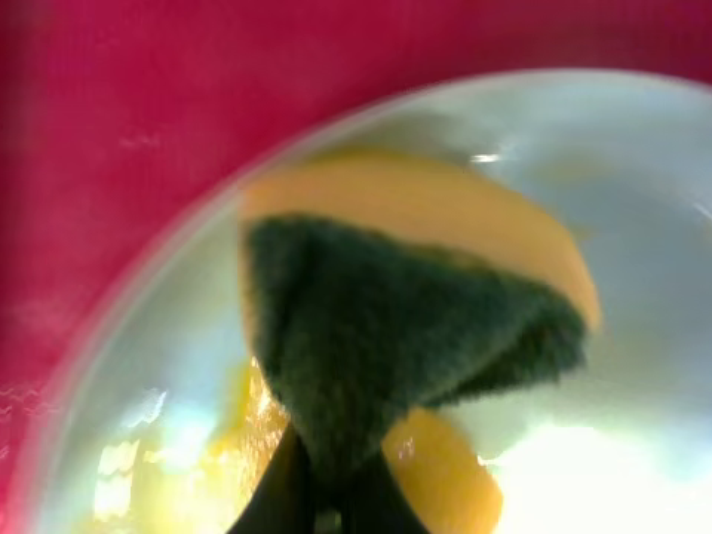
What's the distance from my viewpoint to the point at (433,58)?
9 cm.
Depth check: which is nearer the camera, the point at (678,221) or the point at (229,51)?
The point at (229,51).
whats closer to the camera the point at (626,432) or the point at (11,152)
The point at (11,152).
